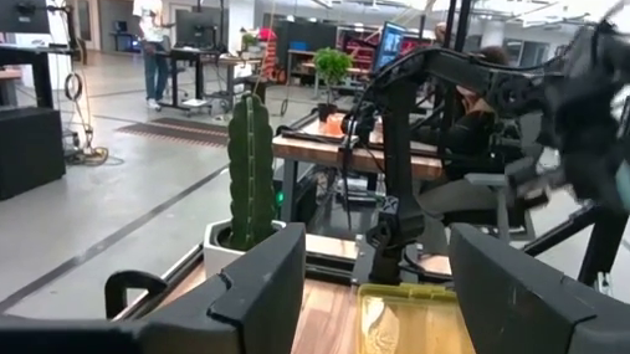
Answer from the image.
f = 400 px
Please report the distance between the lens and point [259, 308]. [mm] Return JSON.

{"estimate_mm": 67}

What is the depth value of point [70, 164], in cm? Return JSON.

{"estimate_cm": 396.8}

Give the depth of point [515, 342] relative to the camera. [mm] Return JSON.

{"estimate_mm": 71}

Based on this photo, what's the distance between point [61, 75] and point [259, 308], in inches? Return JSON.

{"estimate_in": 190.4}

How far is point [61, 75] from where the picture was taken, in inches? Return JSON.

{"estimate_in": 161.6}

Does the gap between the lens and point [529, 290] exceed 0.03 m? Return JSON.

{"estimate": true}

